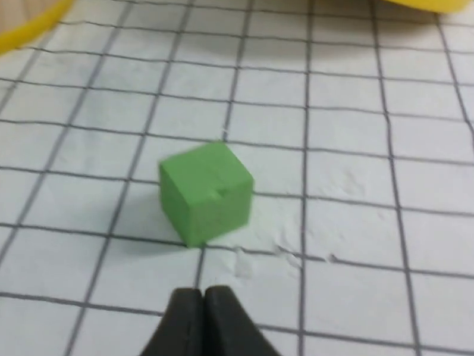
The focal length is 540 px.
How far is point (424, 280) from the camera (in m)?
0.251
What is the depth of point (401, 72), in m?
0.367
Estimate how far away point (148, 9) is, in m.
0.432
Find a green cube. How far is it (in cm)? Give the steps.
Position in the image: (206, 179)
Edges: (188, 151), (225, 232)
Size in pixels = sqrt((225 - 188)^2 + (232 - 151)^2) = 89 px
Actual size ≈ 4.4 cm
Distance = focal length * actual size / size in pixels = 540 * 4.4 / 89 = 26.7 cm
